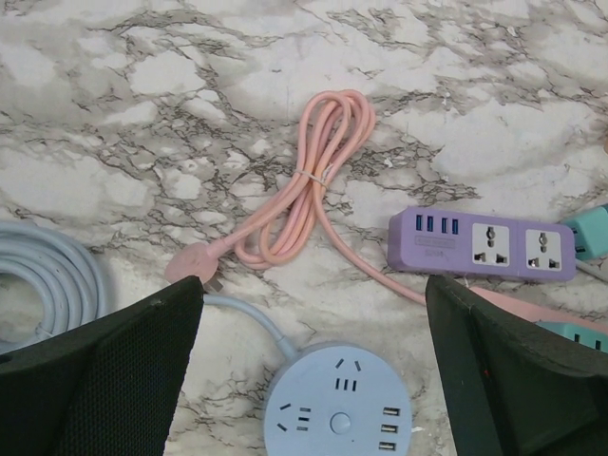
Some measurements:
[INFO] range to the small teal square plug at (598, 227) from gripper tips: 32.7 cm
